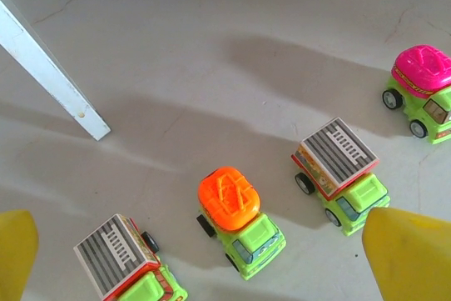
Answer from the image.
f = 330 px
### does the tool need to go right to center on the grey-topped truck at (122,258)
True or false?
false

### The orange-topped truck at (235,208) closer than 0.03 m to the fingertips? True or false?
false

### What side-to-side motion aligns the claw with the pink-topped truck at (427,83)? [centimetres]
right by 12.5 cm

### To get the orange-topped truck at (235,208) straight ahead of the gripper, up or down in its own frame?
down

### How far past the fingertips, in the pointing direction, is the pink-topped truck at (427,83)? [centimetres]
9.6 cm

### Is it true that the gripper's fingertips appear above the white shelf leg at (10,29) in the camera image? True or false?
false

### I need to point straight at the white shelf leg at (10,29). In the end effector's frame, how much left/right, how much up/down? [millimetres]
left by 77 mm, up by 42 mm

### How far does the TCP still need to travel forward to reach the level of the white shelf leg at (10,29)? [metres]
0.063 m

